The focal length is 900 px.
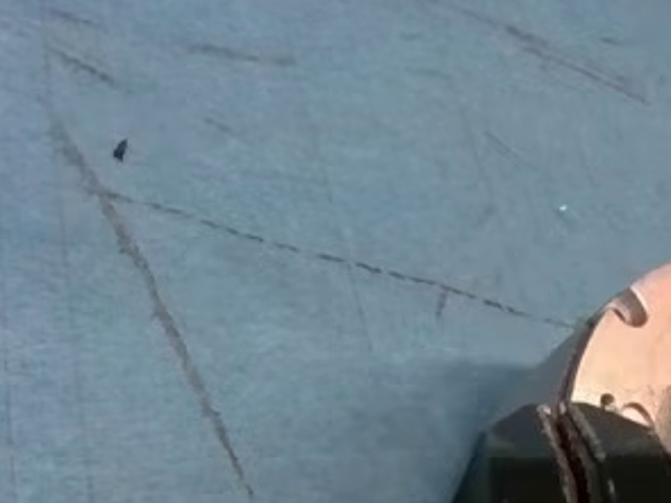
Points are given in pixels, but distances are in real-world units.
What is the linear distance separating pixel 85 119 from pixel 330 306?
0.159 feet

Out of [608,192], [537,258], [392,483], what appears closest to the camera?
[392,483]

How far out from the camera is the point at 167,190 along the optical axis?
0.151m

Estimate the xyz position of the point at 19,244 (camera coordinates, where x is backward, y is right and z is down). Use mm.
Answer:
(-134, -43, 0)

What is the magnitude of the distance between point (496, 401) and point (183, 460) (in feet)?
0.188

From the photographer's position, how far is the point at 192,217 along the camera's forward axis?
0.492 feet

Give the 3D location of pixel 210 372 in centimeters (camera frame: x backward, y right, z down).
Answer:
(-13.4, -1.8, 1.8)

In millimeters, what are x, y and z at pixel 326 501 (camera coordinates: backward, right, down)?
(-128, -1, 36)

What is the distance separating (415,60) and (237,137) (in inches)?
2.22

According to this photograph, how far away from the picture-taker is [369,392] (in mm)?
144

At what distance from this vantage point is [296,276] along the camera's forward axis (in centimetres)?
15.2

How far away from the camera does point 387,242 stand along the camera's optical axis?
0.165m

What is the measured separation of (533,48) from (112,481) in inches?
6.27

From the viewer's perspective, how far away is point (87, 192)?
144 mm

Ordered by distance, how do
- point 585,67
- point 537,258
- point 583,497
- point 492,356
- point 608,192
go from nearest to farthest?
1. point 583,497
2. point 492,356
3. point 537,258
4. point 608,192
5. point 585,67

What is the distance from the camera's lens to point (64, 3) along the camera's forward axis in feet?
0.545

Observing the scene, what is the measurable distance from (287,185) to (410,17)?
0.228 ft

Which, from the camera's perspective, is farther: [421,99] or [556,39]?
[556,39]

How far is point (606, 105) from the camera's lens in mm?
230

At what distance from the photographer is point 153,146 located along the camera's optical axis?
6.12 inches

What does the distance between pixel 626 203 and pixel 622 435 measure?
13.3 centimetres

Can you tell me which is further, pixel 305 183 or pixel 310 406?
pixel 305 183
